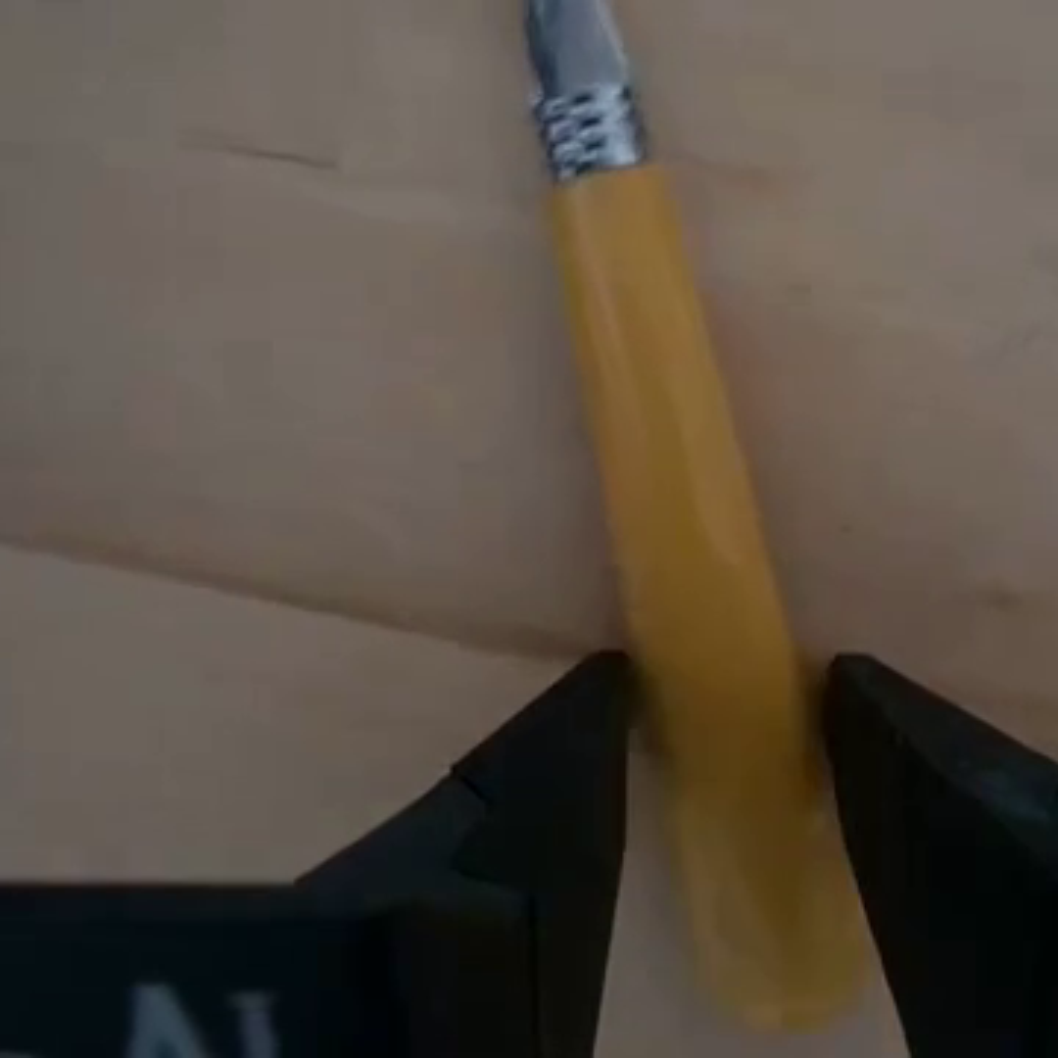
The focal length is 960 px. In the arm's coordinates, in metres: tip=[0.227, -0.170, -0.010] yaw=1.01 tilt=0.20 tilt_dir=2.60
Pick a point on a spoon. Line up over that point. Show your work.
Spoon: pixel (653, 504)
Where the gripper would land: (742, 704)
Error right in the image ~ -0.010 m
Error up in the image ~ 0.023 m
Image right, in the arm's axes = (cos(yaw), sin(yaw)) = (cos(1.01), sin(1.01)) = (0.532, 0.847)
Image up, in the arm's axes = (-sin(yaw), cos(yaw)) = (-0.847, 0.532)
Move = error right * image right + error up * image up = -0.010 * (0.532, 0.847) + 0.023 * (-0.847, 0.532) = (-0.025, 0.004) m
Goal = tip + move = (0.227, -0.170) + (-0.025, 0.004) = (0.202, -0.166) m
Length of the move = sqrt((-0.025)**2 + 0.004**2) = 0.025 m
Lined up before moving (within 0.02 m)? 0.025 >= 0.02, so no
